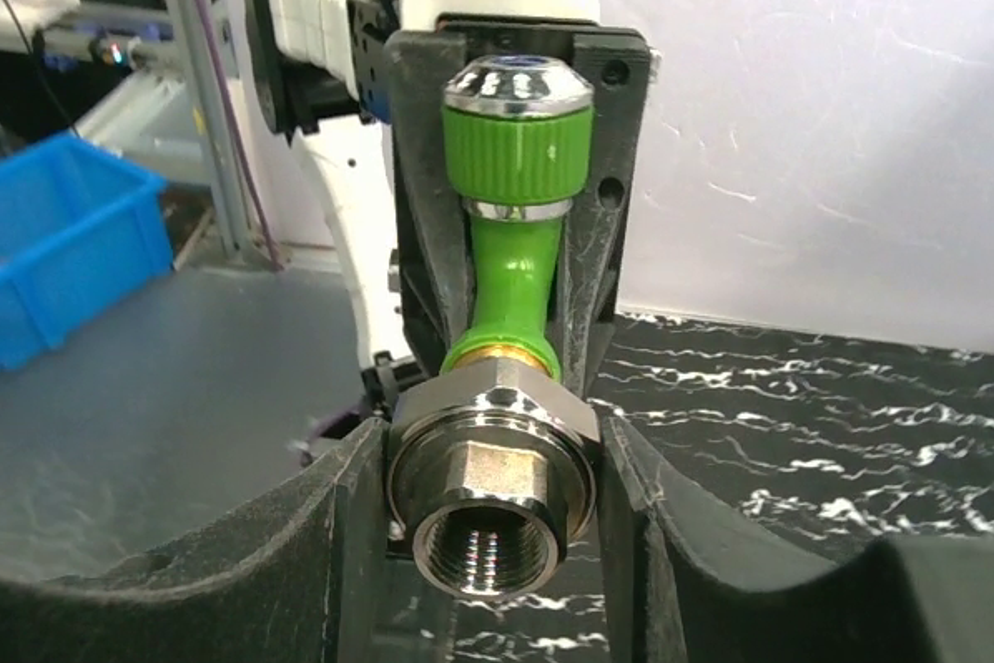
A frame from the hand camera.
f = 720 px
is a 19 mm opening between the fingers wide enough for the fitting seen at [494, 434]?
A) No B) Yes
A) No

to bring the fitting to the grey metal bar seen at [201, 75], closer to camera or farther from camera?
A) farther B) closer
A) farther

In the image, does the fitting appear up or down from the grey metal bar?
A) up B) down
B) down

Which way, left or right, should the grey metal bar be dragged across the image to reach the fitting?
A) right B) left
A) right

